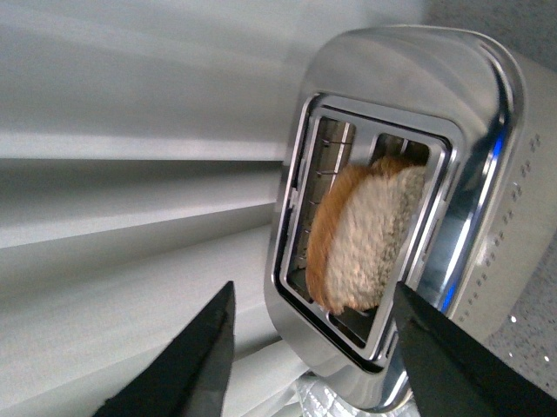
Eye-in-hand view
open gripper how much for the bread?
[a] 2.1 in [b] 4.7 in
[a]
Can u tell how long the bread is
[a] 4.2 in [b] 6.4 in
[a]
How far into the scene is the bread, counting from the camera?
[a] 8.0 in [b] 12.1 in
[a]
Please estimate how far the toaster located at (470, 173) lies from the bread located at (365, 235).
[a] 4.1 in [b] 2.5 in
[b]
